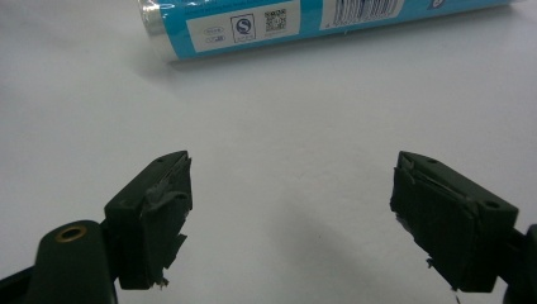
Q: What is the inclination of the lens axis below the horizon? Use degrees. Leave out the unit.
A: 59
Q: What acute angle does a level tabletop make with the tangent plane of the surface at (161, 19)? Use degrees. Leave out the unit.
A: 62
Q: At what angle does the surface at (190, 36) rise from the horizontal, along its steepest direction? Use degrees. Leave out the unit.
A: 87
